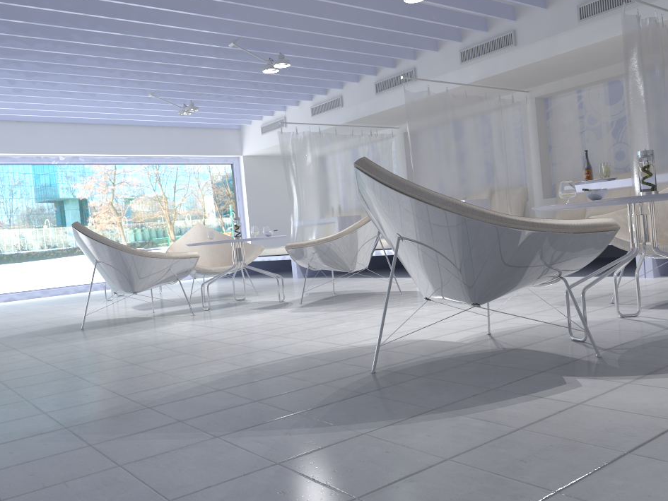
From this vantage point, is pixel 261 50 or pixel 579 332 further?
pixel 261 50

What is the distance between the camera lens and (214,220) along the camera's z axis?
12.3 meters

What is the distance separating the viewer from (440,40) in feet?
23.0

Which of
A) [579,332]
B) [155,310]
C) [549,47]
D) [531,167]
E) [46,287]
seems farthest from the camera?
[46,287]

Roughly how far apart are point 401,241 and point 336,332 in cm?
108

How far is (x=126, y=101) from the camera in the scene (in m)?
8.08

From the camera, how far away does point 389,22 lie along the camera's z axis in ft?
20.1

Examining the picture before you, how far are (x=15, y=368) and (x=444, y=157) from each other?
461 cm

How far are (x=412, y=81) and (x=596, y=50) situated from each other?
216 centimetres

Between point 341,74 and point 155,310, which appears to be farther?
point 341,74

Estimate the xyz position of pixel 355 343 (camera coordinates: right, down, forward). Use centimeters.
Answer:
(10, 42, 283)

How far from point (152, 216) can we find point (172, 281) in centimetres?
721

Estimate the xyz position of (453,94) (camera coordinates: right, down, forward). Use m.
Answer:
(1.38, -1.81, 7.24)

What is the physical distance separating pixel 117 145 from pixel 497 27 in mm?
5816

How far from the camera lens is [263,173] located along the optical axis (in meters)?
10.9

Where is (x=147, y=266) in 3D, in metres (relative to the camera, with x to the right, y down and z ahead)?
(-1.30, 0.11, 4.39)

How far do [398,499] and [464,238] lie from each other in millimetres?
1033

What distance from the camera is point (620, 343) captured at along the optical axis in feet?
7.60

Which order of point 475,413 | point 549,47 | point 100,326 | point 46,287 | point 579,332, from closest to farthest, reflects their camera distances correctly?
point 475,413
point 579,332
point 100,326
point 549,47
point 46,287

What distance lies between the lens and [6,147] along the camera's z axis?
27.9 ft

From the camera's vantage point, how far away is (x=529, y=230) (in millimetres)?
1924

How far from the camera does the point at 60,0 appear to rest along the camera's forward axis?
16.2ft

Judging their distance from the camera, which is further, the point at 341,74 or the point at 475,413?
the point at 341,74
